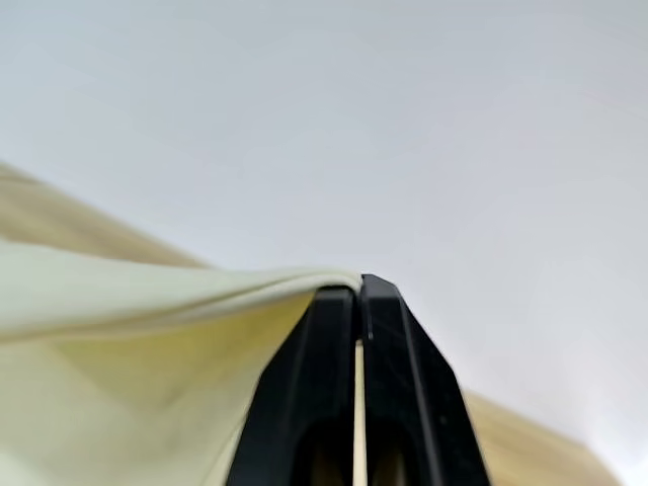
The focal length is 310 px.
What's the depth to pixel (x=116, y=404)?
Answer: Approximately 180 millimetres.
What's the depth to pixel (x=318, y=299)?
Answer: Approximately 78 millimetres.
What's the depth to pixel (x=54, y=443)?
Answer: Approximately 182 millimetres.
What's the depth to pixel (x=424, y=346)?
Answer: Approximately 66 millimetres.
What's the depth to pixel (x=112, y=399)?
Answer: Approximately 180 millimetres.
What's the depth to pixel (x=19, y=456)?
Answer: Approximately 181 millimetres.
